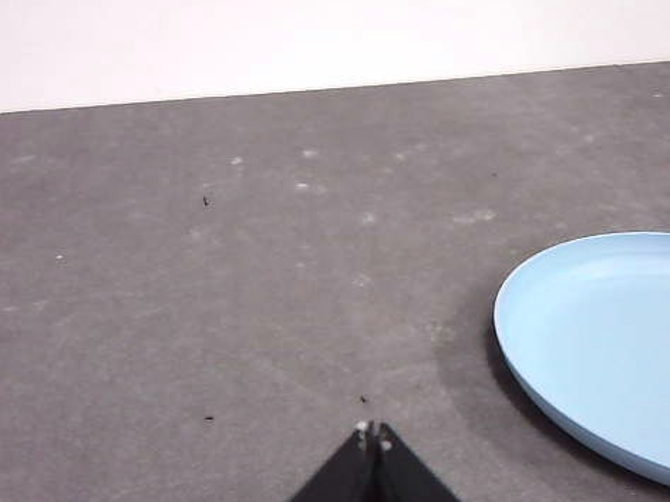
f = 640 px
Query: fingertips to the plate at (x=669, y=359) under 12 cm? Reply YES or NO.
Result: NO
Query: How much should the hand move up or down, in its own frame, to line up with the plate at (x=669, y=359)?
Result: down by 6.4 cm
